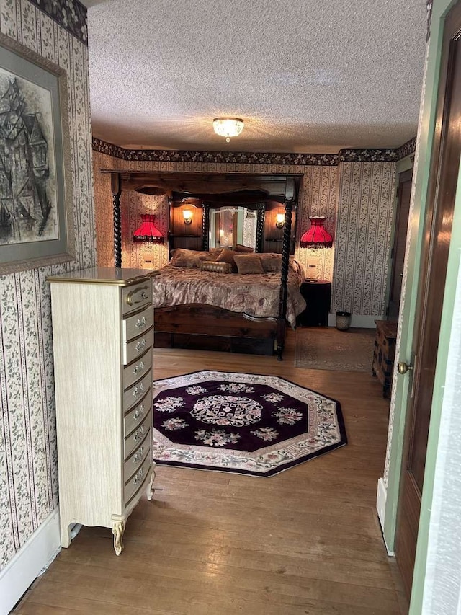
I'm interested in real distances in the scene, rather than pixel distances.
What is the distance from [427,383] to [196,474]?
161 cm

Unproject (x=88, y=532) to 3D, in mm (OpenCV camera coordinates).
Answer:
(-703, 1111, 2207)

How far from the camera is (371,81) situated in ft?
10.3

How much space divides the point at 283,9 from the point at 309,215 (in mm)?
4791

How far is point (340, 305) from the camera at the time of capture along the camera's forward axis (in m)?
6.68

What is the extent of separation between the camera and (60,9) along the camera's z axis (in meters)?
1.95

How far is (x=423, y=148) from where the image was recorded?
1.77 m

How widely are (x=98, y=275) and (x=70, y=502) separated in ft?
3.44

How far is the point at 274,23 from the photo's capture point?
7.43ft

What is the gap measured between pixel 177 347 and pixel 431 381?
3.94m

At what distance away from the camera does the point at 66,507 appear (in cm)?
205

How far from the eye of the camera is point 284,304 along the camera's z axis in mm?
4938

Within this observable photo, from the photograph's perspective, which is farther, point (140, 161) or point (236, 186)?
point (140, 161)

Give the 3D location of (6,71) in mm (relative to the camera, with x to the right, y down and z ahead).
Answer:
(-804, -844, 1601)

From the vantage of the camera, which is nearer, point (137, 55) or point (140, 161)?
point (137, 55)

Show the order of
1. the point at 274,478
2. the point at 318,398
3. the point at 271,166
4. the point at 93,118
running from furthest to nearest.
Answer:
the point at 271,166
the point at 93,118
the point at 318,398
the point at 274,478

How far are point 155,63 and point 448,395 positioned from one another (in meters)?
2.80

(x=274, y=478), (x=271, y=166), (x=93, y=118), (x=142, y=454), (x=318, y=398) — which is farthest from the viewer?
(x=271, y=166)

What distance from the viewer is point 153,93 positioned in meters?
3.55

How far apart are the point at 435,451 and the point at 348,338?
524 cm

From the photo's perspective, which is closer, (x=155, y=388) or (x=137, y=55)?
(x=137, y=55)

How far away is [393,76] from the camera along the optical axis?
9.86 feet

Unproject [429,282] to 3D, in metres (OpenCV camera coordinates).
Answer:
(0.75, -0.09, 1.67)
